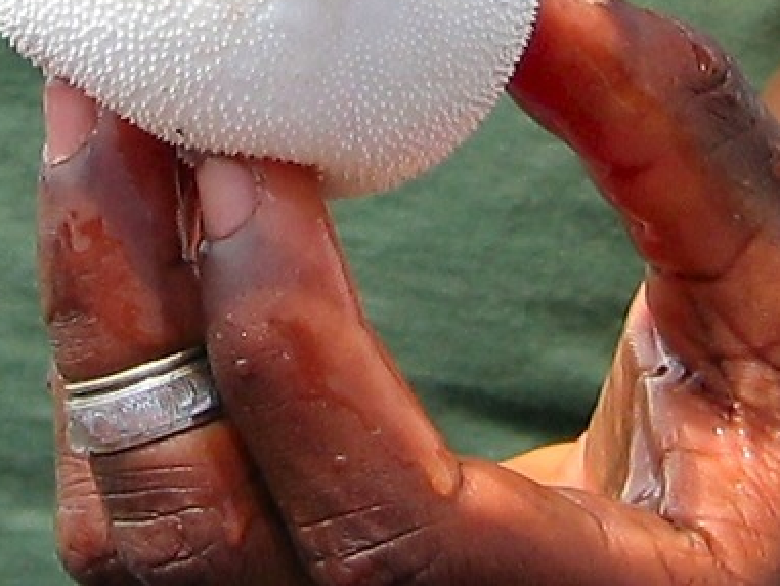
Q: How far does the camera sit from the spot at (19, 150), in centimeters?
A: approximately 65.7 centimeters
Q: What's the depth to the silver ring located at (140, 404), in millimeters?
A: approximately 474 millimeters
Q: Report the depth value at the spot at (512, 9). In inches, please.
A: approximately 18.5 inches
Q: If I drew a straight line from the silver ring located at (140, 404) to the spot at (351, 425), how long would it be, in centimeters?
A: approximately 2.9 centimeters
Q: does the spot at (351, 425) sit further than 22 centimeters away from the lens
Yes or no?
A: yes
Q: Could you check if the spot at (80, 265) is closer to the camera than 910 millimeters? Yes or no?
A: yes
